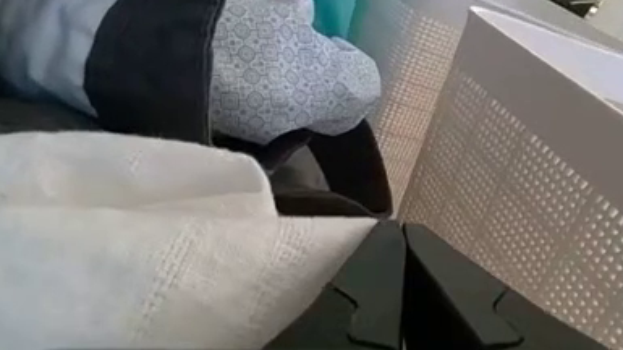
The estimated depth of the point at (596,193) from the camera is 7.0 inches.
Depth-wise, of the point at (339,258) and the point at (580,211), the nearer is the point at (339,258).
The image puts the point at (439,290) at a depth of 2.9 inches.
The vector from the point at (439,290) to the point at (596,193) has a length of 5.2 inches.
Relative to the camera, the point at (350,282) sits at a depth of 3.0 inches.
The nearer to the camera, of the point at (305,64) and the point at (539,115), is the point at (539,115).
